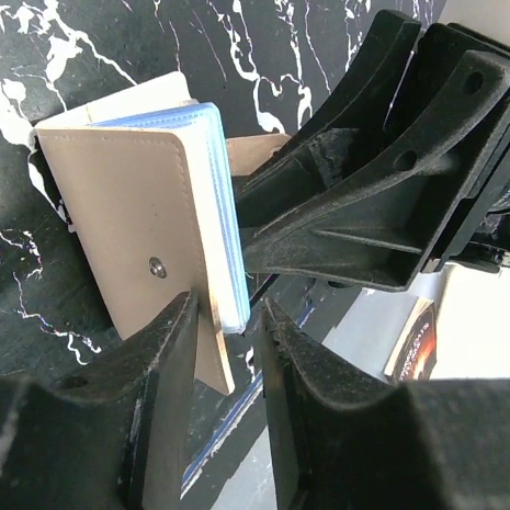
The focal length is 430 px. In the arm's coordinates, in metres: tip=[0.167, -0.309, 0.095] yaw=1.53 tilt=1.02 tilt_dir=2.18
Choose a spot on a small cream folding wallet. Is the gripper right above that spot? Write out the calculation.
Small cream folding wallet: at (142, 161)
Going straight down, the gripper lands at: (221, 302)
Offset right in the picture: about -0.017 m
Offset up in the picture: about 0.049 m
Picture right, in the arm's axes = (cos(yaw), sin(yaw)) = (cos(1.53), sin(1.53)) = (0.041, 0.999)
Picture up, in the arm's axes = (-sin(yaw), cos(yaw)) = (-0.999, 0.041)
Move = offset right * picture right + offset up * picture up = -0.017 * (0.041, 0.999) + 0.049 * (-0.999, 0.041) = (-0.050, -0.015) m
New position = tip + move = (0.167, -0.309) + (-0.050, -0.015) = (0.117, -0.324) m
Length of the move = sqrt((-0.050)^2 + (-0.015)^2) = 0.052 m
Lined up (within 0.02 m)? 0.052 >= 0.02, so no
